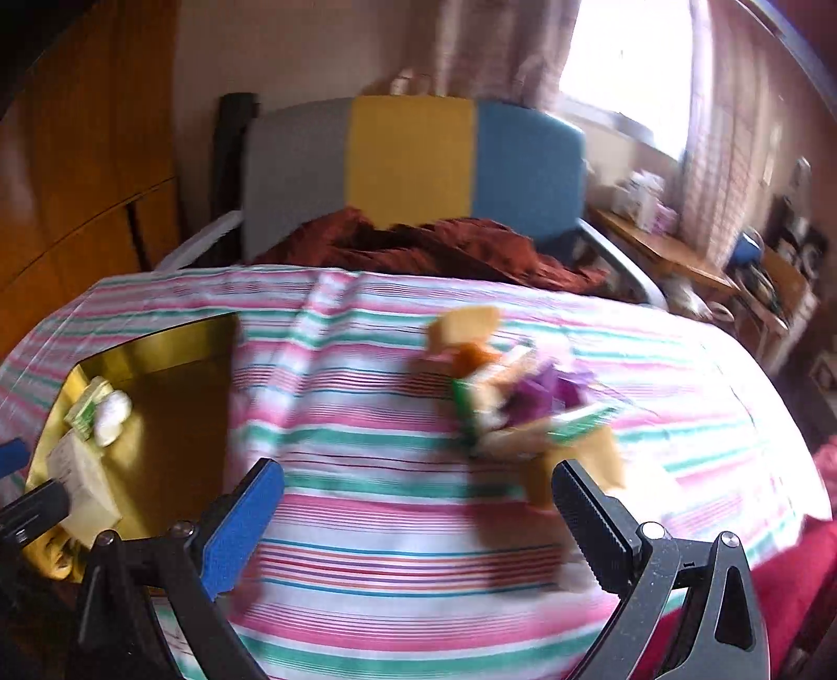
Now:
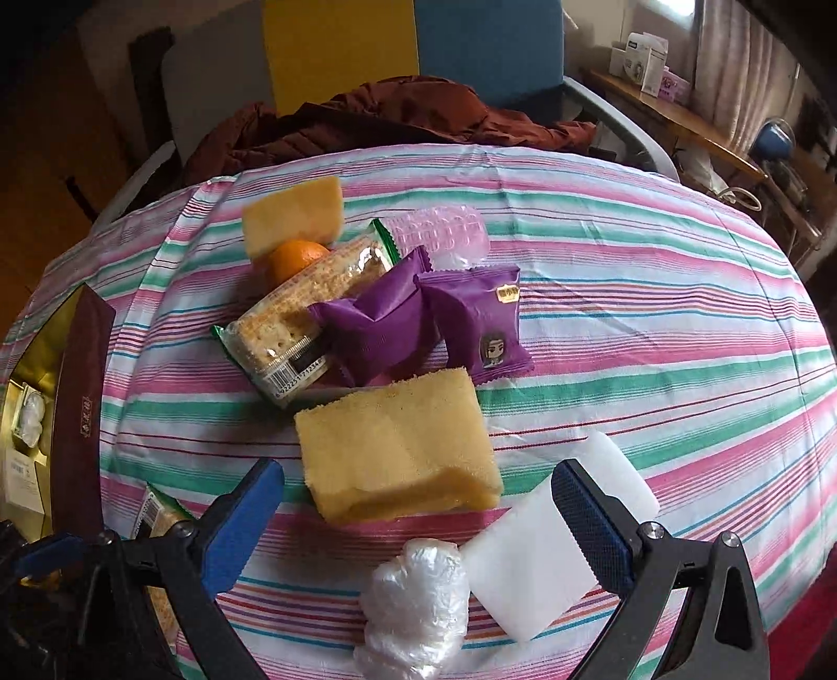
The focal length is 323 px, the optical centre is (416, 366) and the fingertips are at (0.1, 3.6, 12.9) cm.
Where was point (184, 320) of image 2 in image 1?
[362, 377]
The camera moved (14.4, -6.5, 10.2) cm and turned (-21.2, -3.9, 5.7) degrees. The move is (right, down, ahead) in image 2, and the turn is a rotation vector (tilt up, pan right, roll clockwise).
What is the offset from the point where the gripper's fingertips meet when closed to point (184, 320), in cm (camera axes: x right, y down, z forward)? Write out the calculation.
Same point in image 1: (362, 377)
Lens distortion: too large to triangulate
Depth ≈ 20.2 cm
Right of the camera ≈ -18.1 cm
Down from the camera ≈ -3.6 cm
From the fingertips = (right, down, depth) − fingertips = (-18.1, -3.6, 20.2) − (0.1, 3.6, 12.9) = (-18.2, -7.2, 7.3) cm
Between the fingers? no
